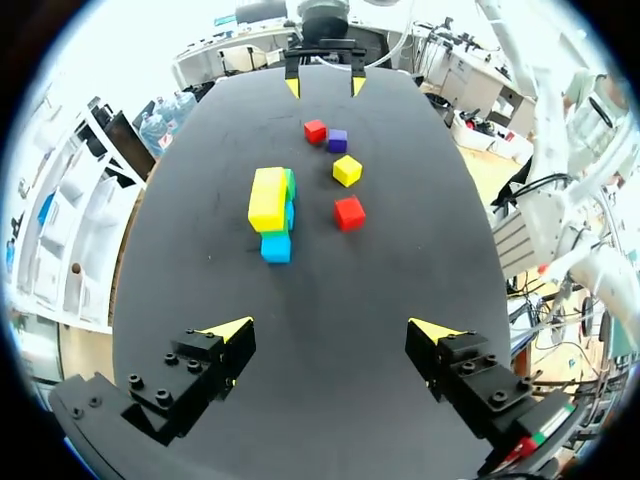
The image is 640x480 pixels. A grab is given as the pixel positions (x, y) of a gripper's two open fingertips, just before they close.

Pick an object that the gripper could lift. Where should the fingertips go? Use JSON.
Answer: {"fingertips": [[328, 174], [364, 174]]}

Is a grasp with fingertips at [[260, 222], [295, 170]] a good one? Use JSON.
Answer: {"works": false, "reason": "finger_hits_object"}

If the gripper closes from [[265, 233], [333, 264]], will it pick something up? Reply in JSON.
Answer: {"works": false, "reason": "finger_hits_object"}

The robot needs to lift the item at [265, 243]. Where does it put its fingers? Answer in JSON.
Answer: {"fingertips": [[248, 222], [297, 203]]}

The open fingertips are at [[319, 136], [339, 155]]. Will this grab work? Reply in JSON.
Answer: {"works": false, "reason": "finger_hits_object"}

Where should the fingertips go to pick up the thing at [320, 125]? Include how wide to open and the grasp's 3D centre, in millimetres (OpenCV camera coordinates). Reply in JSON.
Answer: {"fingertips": [[302, 139], [327, 131]], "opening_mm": 52, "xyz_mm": [-27, -201, 349]}

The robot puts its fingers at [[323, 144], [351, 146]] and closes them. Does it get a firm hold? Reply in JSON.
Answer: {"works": true}

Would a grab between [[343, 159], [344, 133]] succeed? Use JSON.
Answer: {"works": true}

